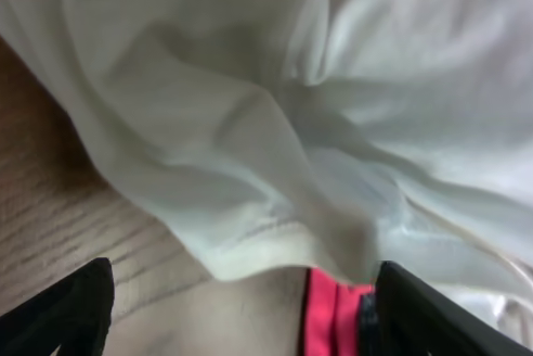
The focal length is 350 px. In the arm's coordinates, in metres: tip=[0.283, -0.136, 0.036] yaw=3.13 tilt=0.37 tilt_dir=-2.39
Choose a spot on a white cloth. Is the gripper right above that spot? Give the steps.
White cloth: at (336, 112)
Where the gripper would land: (218, 239)
Offset right in the image: about 0.047 m
Offset up in the image: about 0.046 m
Image right, in the arm's axes = (cos(yaw), sin(yaw)) = (cos(3.13), sin(3.13)) = (-1.000, 0.012)
Image up, in the arm's axes = (-sin(yaw), cos(yaw)) = (-0.012, -1.000)
Move = offset right * image right + offset up * image up = 0.047 * (-1.000, 0.012) + 0.046 * (-0.012, -1.000) = (-0.048, -0.045) m
Target = tip + move = (0.283, -0.136) + (-0.048, -0.045) = (0.235, -0.181) m
Distance to move = sqrt((-0.048)^2 + (-0.045)^2) = 0.066 m
Lined up (within 0.02 m)? 0.066 >= 0.02, so no
